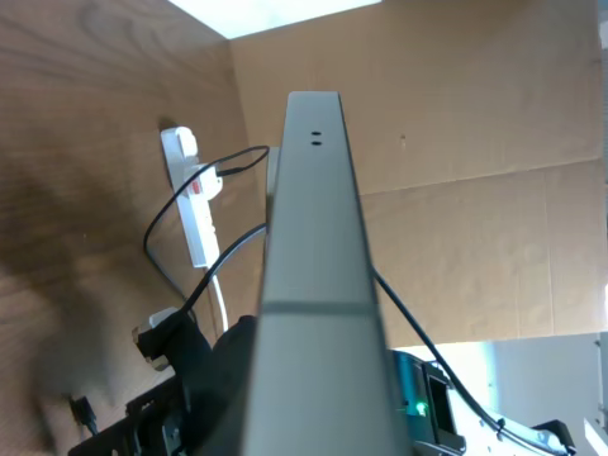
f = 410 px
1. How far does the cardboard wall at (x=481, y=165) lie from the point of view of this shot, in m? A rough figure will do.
~0.90 m
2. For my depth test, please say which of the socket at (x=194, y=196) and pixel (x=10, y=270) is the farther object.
the socket at (x=194, y=196)
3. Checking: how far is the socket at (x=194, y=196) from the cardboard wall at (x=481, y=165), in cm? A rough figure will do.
~64 cm
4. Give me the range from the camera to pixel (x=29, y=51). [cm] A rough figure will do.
~37 cm
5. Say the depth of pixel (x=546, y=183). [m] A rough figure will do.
~0.89 m
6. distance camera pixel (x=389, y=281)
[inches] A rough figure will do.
~40 in
